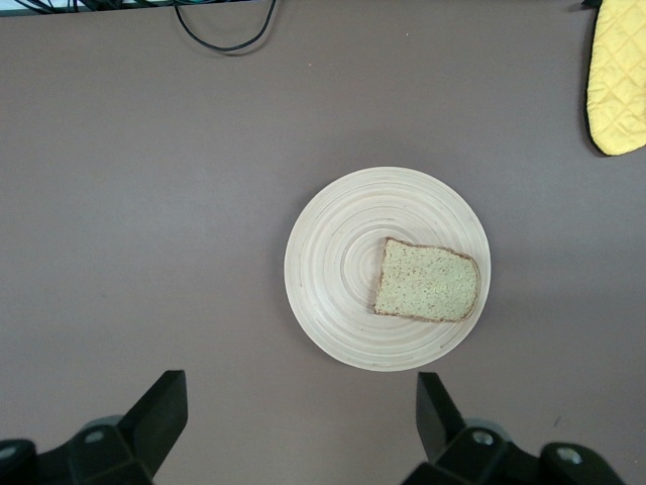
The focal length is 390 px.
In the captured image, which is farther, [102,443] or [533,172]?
[533,172]

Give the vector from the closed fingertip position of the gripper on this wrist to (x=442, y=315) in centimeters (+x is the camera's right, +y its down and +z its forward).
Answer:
(18.0, 3.8, 40.5)

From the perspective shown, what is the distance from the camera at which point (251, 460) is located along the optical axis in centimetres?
63.4

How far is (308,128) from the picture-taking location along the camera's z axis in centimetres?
60.8

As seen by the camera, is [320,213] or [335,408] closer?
[320,213]

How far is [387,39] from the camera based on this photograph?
598 millimetres

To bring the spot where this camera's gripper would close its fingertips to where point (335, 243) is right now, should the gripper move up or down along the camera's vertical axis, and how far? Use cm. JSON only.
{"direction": "up", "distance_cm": 6.8}

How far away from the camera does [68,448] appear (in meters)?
0.102

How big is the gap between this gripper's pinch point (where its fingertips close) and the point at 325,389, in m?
0.494

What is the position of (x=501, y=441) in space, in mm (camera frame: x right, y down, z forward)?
(47, 52, 104)

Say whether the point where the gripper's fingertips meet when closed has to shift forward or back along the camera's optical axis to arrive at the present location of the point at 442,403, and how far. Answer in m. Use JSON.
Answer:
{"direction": "back", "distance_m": 0.041}

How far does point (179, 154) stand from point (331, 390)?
447 millimetres

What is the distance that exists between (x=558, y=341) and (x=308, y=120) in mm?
525

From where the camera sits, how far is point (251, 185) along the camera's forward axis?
61.4cm

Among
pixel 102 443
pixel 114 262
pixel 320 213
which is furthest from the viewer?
pixel 114 262

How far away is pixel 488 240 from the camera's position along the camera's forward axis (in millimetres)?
613

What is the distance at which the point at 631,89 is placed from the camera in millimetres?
580

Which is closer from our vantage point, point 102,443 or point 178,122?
point 102,443

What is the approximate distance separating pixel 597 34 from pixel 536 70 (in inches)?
3.76

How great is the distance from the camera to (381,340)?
59.5cm

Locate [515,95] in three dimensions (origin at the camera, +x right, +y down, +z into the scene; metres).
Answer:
(0.291, -0.233, 0.598)

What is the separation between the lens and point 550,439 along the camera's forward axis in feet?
2.039

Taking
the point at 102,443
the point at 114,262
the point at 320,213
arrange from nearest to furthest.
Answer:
the point at 102,443 → the point at 320,213 → the point at 114,262

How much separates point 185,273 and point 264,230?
144 millimetres

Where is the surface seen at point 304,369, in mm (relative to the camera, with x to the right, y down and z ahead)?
(-35, 197, 628)

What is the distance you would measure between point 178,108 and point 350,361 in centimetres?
47.1

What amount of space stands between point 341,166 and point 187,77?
278 millimetres
